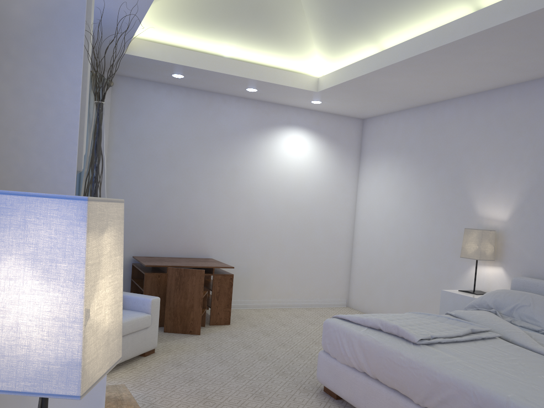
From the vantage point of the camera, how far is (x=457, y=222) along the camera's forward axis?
4.89 meters

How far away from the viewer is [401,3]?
3872 mm

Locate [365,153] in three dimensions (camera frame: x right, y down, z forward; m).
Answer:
(1.22, -0.66, 6.41)

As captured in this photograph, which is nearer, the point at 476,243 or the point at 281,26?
the point at 476,243

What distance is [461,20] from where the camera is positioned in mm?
3477

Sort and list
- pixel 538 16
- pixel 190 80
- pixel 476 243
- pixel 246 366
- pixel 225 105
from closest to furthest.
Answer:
pixel 538 16 < pixel 246 366 < pixel 476 243 < pixel 190 80 < pixel 225 105

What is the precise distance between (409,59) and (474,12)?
68 centimetres

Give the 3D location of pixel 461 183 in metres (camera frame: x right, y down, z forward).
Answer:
(1.89, -0.20, 4.89)

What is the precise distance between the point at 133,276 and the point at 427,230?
3216mm

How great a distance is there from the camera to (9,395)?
1.17 metres

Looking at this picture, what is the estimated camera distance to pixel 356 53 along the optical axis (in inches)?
187

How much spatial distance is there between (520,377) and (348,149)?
4.47 metres

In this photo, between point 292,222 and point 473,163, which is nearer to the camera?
point 473,163

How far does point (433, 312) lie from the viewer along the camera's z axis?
5.07 metres

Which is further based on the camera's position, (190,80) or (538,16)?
(190,80)

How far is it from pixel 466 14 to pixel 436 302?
282 cm

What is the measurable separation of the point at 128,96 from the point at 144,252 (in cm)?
168

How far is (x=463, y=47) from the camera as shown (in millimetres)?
3627

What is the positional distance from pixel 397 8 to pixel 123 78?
2.88m

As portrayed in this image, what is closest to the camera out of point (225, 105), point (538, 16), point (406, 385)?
point (406, 385)

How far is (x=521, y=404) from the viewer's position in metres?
1.93

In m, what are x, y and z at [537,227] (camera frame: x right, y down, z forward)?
(2.23, 0.20, 4.09)

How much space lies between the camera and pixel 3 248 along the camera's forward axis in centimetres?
76
